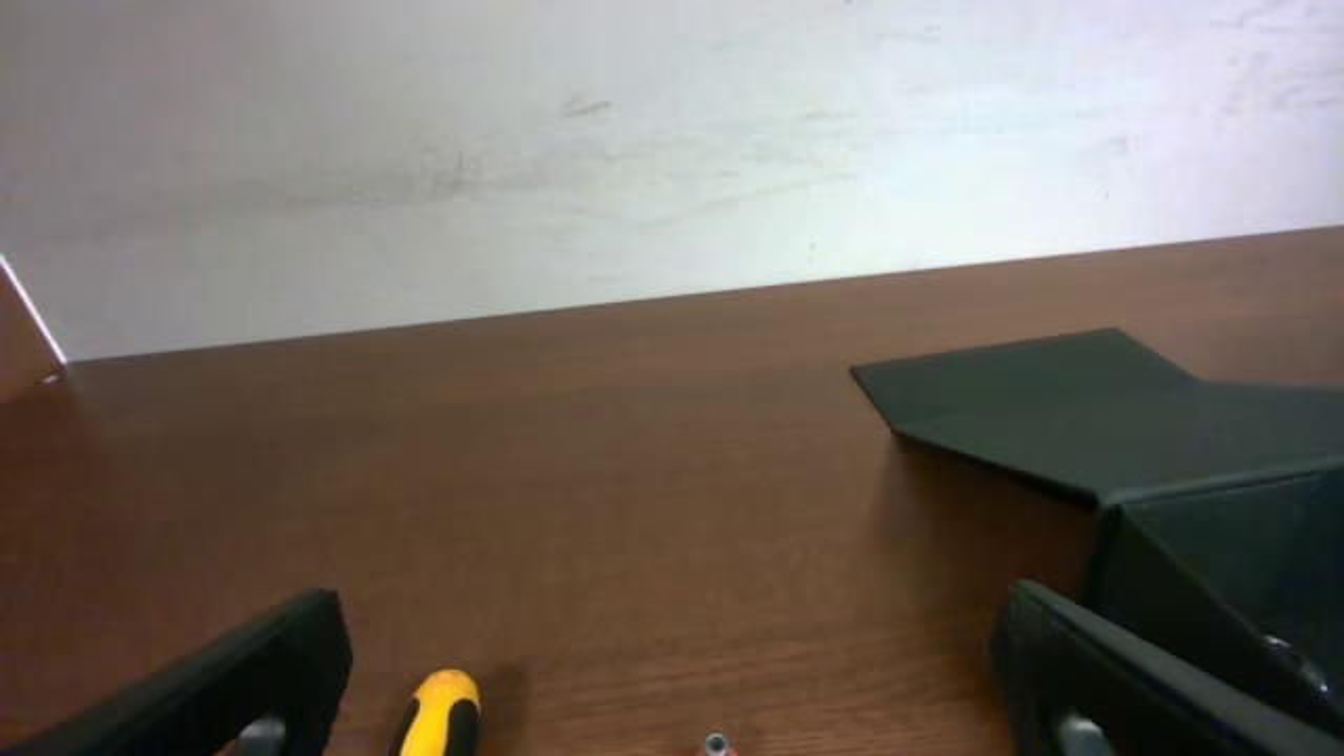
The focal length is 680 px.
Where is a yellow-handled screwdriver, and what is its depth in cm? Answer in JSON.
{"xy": [442, 723], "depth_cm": 23.7}
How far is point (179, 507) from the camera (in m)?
0.416
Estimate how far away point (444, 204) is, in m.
0.584
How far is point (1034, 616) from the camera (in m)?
0.086
